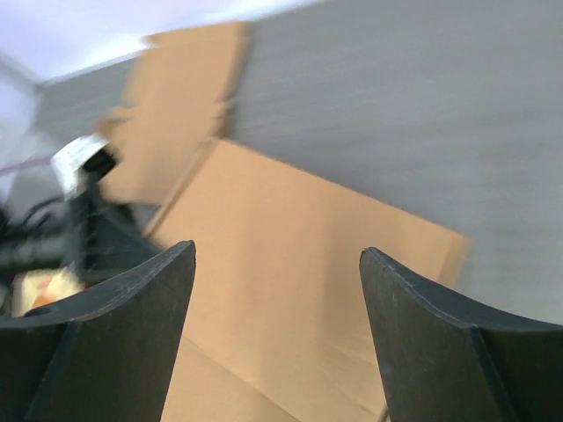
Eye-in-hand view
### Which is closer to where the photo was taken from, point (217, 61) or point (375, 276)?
point (375, 276)

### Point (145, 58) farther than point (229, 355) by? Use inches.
15.5 inches

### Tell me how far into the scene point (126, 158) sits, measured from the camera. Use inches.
24.0 inches

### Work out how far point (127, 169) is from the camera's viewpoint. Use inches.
23.6 inches

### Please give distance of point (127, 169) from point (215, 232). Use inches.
14.2 inches

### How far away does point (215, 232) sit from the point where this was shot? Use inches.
12.6 inches

